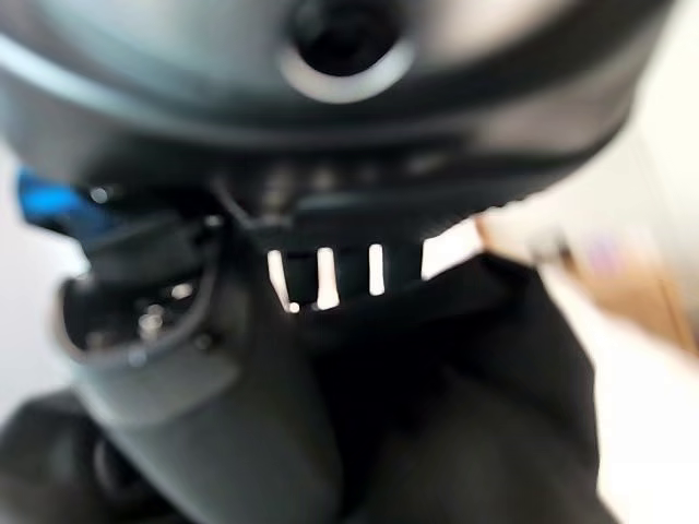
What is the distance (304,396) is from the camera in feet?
0.25

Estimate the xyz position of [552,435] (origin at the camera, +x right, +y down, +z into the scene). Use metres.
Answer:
(0.060, 0.048, 0.097)

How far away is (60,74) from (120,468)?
96 millimetres

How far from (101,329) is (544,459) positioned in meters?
0.12

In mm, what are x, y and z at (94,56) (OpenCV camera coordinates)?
(-32, -27, 41)

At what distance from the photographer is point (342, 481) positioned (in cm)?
8.8

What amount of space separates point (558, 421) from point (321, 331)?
0.08 meters

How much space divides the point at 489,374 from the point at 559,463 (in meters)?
0.03

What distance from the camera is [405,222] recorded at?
0.208 feet

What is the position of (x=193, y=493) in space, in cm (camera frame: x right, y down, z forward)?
(-3.1, 4.4, 6.5)

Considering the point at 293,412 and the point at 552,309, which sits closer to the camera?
the point at 293,412

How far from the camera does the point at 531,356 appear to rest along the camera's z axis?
0.11 m

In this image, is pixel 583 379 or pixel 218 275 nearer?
pixel 218 275

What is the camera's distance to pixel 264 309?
6.7 cm

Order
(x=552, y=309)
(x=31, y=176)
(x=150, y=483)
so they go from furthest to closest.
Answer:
(x=552, y=309) > (x=150, y=483) > (x=31, y=176)

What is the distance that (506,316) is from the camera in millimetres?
117

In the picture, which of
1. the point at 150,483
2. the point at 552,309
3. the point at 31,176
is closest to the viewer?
the point at 31,176

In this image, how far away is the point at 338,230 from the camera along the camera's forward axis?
0.211 feet

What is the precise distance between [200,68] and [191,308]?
0.04m

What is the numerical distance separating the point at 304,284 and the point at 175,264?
3.05 inches

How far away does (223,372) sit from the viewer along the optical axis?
0.185 ft

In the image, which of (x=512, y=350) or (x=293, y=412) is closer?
(x=293, y=412)

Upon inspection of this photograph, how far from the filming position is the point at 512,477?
0.09 m
